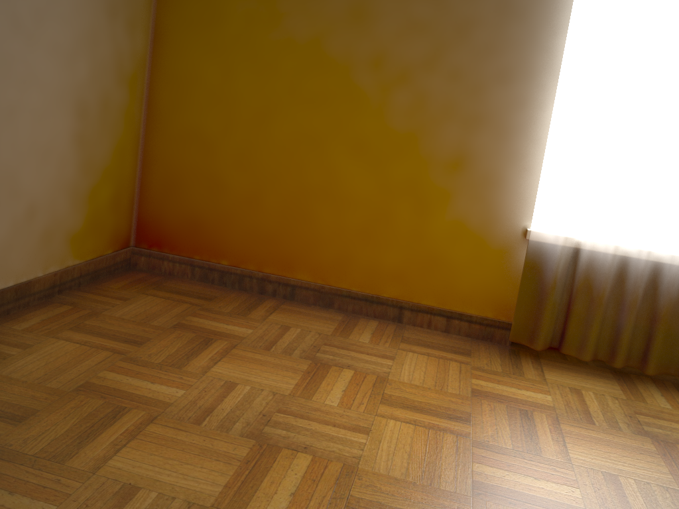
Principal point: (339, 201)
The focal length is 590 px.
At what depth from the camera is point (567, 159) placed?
2.13 meters

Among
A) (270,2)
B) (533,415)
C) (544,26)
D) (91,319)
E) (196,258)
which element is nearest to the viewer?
(533,415)

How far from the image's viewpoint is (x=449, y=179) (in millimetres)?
2315

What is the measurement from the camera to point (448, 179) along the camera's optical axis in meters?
2.32

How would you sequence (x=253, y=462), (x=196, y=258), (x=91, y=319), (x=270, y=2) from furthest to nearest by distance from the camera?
(x=196, y=258), (x=270, y=2), (x=91, y=319), (x=253, y=462)

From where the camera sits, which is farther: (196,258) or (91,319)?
(196,258)

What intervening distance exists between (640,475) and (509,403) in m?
0.40

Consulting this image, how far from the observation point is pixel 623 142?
2.08 metres

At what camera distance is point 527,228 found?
88.9 inches

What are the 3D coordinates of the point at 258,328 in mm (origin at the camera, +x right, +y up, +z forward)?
(-298, -465, 2151)

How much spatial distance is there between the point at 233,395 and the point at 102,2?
1511mm

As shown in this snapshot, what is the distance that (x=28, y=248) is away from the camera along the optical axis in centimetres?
201

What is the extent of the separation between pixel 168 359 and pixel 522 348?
1.37 metres

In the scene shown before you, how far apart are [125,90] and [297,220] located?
887 millimetres

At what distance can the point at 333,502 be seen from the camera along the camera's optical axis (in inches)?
48.8

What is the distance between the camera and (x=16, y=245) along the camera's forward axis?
6.40 ft

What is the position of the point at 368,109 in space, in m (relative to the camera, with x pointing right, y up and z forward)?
(0.12, 0.37, 2.36)

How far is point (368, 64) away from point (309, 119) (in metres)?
0.33

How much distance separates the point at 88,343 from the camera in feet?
6.00

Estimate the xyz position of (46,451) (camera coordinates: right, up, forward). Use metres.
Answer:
(-0.64, -0.54, 1.27)

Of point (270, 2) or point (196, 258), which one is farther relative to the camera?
point (196, 258)

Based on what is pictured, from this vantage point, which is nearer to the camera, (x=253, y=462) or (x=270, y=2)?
(x=253, y=462)

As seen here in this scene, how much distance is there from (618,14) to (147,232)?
208 centimetres
